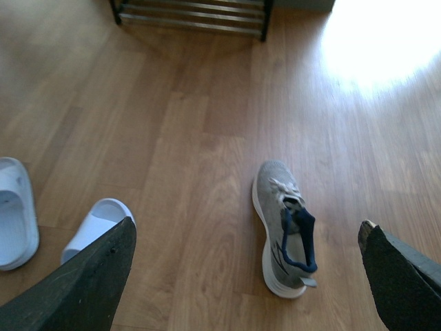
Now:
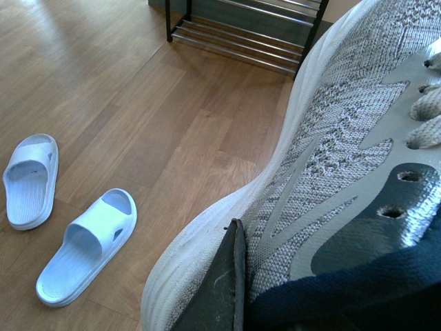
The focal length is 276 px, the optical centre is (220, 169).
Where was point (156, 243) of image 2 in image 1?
[163, 245]
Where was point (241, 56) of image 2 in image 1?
[200, 26]
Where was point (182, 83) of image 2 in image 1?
[144, 68]
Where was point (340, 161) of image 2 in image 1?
moved
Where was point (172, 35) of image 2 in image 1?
[120, 15]
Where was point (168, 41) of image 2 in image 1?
[117, 23]
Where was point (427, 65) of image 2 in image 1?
moved
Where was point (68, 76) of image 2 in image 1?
[14, 85]
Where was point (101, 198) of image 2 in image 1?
[91, 213]
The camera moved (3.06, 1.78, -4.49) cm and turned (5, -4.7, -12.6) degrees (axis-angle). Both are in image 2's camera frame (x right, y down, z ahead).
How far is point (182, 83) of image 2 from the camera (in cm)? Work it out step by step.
Same point in image 1: (144, 68)
Lens distortion: small
Corrected for the turn = (144, 68) rotated by (-5, 4.7, 12.6) degrees = (190, 85)
Disparity in x = 190 − 182 = 8 px, too small to triangulate
Depth ≈ 88.1 cm
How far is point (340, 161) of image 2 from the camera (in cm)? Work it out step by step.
Same point in image 1: it moved, so can't triangulate
Depth ≈ 8.1 cm
